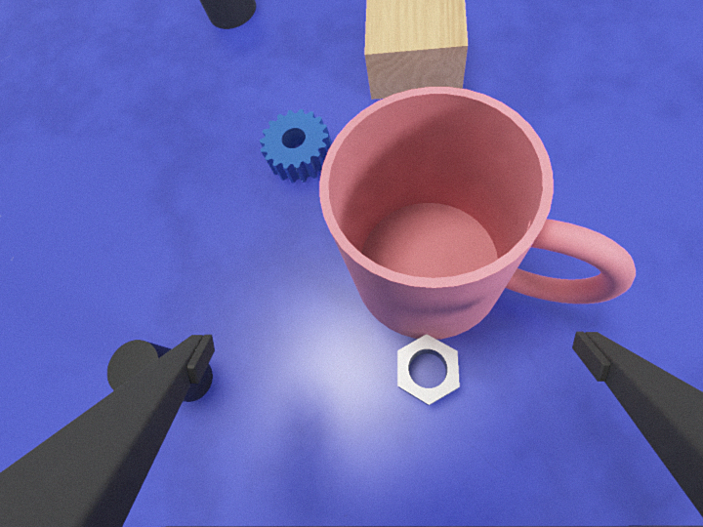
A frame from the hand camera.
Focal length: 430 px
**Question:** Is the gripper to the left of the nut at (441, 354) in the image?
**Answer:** Yes.

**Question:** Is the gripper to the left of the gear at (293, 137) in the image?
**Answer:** No.

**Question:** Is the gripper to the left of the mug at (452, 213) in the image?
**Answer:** Yes.

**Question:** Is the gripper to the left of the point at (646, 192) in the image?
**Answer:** Yes.

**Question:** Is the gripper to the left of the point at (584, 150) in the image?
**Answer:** Yes.

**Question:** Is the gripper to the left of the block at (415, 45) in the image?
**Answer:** Yes.

